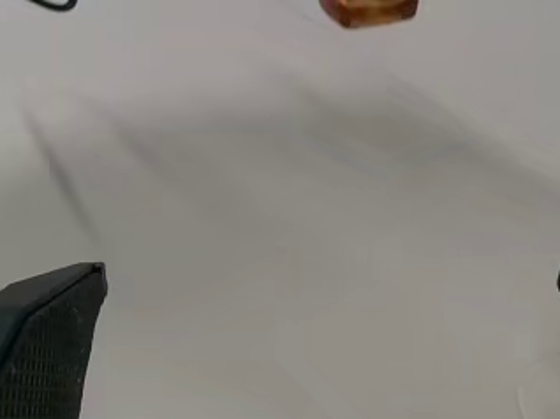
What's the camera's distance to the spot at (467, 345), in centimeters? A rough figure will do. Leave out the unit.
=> 30
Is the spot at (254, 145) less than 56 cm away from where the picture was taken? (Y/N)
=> Y
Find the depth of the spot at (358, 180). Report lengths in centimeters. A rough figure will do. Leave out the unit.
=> 41
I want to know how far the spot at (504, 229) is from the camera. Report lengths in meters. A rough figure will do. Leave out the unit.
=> 0.38
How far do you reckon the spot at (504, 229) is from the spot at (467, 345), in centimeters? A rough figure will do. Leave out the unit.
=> 10
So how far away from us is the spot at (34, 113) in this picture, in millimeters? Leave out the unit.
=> 447
